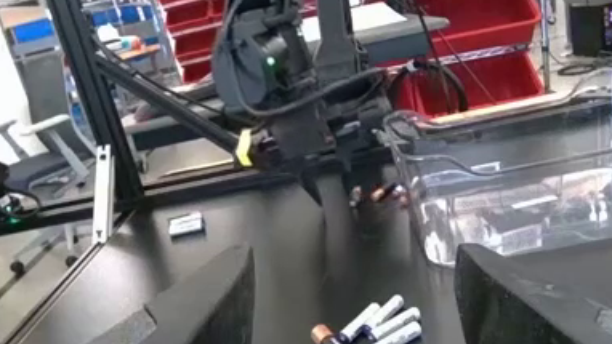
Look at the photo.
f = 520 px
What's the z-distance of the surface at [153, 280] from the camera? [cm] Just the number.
52.8
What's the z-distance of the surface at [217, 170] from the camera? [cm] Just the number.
78.1
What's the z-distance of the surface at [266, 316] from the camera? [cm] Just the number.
42.6
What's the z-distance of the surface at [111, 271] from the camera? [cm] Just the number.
57.5
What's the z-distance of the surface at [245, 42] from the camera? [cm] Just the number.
47.2
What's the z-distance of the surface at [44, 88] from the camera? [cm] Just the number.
220.0
